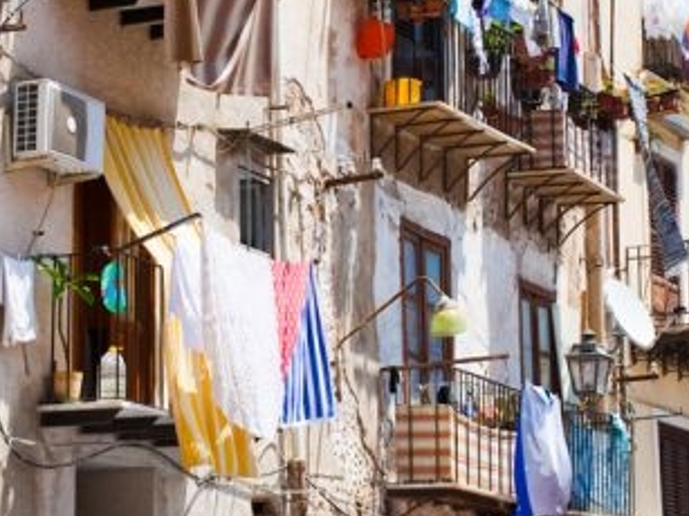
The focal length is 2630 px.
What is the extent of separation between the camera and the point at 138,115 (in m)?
20.9

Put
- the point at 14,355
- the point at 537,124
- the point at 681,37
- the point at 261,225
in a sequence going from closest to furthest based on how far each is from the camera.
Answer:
the point at 14,355 < the point at 261,225 < the point at 537,124 < the point at 681,37

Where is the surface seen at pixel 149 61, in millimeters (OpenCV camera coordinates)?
(-1573, -1584, 21116)

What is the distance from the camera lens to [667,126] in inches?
1304

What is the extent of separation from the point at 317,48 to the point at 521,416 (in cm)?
417

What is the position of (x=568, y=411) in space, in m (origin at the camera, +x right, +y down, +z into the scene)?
(2.35, 1.61, 27.72)

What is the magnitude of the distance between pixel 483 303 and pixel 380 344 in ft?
8.95

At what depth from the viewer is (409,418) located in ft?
81.0

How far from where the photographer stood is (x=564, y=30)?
2845 centimetres

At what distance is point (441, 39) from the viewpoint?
2588 cm

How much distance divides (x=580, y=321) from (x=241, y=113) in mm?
8403

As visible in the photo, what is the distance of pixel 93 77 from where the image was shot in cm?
2030

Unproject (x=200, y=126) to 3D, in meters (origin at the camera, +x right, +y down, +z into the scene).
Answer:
(-1.19, -1.09, 21.80)

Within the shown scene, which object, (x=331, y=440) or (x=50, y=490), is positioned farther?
(x=331, y=440)

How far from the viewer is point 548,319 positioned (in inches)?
1144

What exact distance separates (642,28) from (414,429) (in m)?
9.84

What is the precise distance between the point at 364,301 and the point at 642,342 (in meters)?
5.82

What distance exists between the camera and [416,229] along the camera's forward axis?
2583 cm

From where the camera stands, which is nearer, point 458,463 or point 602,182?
point 458,463

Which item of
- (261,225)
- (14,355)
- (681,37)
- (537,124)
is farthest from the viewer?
(681,37)

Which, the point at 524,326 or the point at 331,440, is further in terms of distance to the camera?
the point at 524,326

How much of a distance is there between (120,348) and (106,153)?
157cm

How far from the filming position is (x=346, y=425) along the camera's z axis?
2393cm
